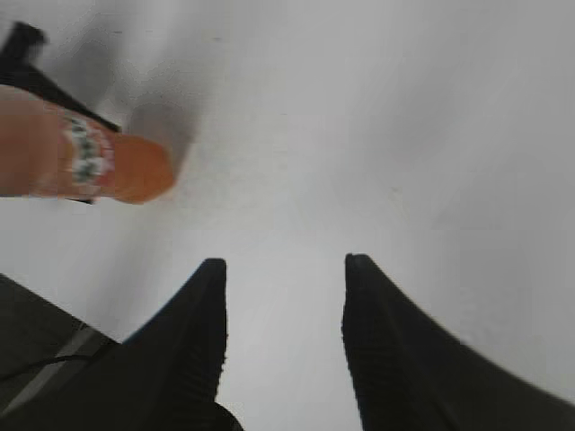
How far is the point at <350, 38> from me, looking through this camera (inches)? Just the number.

15.9

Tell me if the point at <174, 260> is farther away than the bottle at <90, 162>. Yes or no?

yes

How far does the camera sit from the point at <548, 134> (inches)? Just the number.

14.8

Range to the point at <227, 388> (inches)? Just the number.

15.9

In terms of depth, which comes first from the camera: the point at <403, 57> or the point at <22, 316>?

point at <403, 57>

